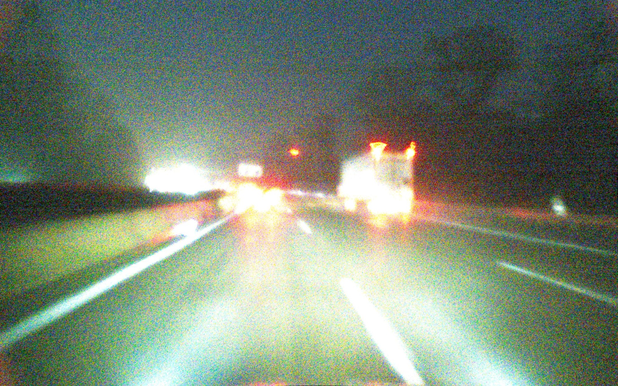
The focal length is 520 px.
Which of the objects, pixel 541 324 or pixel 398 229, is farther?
pixel 398 229

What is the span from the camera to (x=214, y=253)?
12.5 m

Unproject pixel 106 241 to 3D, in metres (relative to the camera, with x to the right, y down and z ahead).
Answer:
(-4.73, 1.13, 11.87)

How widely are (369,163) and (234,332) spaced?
2696 cm

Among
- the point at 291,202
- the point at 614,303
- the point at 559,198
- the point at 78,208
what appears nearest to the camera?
the point at 614,303

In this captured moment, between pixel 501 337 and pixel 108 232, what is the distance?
367 inches

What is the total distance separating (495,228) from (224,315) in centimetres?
1724

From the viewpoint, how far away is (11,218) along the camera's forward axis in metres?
8.62

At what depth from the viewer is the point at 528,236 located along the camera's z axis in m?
18.5

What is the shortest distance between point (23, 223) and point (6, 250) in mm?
1098

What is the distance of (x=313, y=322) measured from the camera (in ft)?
20.3

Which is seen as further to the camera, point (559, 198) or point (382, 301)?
point (559, 198)

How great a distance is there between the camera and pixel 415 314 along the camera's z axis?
6603 millimetres

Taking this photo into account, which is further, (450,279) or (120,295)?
(450,279)

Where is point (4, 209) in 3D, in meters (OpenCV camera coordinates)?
(-5.65, 0.35, 9.48)

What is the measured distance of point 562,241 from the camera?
16.4 metres

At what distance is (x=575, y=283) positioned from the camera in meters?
8.72

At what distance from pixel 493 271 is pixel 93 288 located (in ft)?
24.2

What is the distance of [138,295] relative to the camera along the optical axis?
7631 millimetres

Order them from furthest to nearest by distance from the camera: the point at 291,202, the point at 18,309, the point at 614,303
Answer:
the point at 291,202, the point at 614,303, the point at 18,309

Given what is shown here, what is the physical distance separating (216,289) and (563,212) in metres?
19.3

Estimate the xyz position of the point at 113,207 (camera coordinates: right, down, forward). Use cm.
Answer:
(-519, 43, 1344)

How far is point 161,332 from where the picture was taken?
18.8 ft
